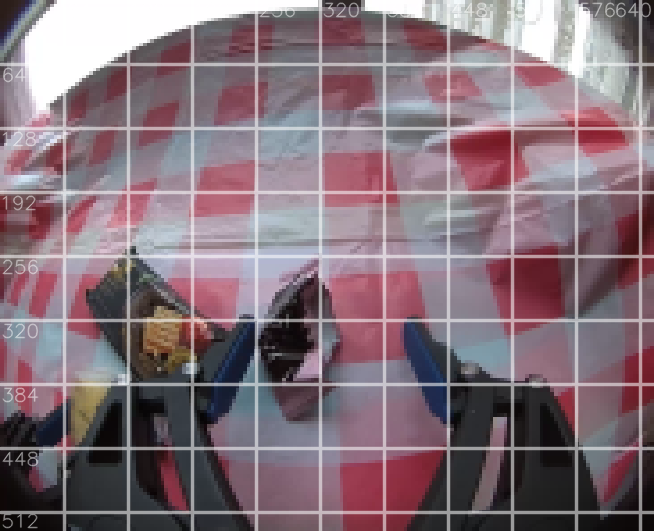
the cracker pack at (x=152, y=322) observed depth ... 11.5 cm
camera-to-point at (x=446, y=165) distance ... 18.2 cm
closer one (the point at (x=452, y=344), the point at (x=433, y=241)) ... the point at (x=452, y=344)
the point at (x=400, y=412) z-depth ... 10.6 cm
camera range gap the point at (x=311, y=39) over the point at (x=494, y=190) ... 6.3 cm
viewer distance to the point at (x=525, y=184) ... 14.0 cm
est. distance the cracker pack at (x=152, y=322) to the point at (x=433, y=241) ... 19.0 cm
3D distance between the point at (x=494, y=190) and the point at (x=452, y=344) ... 11.8 cm
